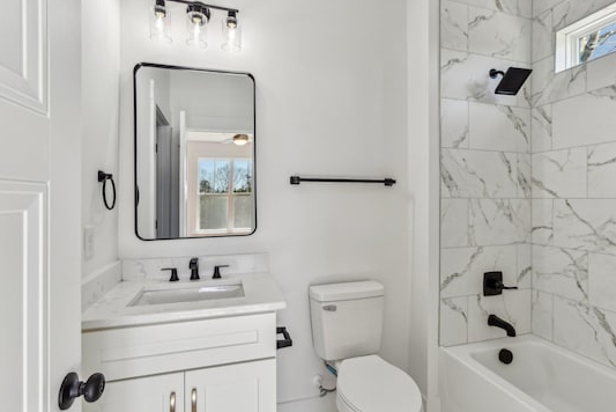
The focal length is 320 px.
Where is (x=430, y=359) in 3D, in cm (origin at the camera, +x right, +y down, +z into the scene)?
(72, 90, 185)

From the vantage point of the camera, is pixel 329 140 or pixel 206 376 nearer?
pixel 206 376

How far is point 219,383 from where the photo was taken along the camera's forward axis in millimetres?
1238

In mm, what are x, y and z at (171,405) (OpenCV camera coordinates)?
(-495, 728, 1190)

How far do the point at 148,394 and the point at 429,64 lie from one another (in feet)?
6.80

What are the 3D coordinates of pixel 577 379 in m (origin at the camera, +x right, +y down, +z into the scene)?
(1.46, 0.94, 1.69)

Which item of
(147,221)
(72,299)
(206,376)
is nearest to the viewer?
(72,299)

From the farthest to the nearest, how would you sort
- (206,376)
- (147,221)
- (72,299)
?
(147,221), (206,376), (72,299)

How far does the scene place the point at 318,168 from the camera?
6.20ft

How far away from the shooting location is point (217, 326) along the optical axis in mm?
1238

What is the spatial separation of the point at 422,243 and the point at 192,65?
1621mm

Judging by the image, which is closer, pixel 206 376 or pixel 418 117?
pixel 206 376

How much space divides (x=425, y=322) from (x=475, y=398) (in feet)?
1.39

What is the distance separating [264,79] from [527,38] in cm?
173

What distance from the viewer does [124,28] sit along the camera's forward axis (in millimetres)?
1630

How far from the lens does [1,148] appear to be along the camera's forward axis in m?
0.49

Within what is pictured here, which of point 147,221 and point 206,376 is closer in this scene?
point 206,376

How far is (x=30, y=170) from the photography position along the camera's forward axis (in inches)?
21.9

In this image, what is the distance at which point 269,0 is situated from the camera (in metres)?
1.81

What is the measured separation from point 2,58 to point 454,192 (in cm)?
193

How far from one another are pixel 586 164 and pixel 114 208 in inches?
98.6

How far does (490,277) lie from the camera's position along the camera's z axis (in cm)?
193

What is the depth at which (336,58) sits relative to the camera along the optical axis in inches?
75.5
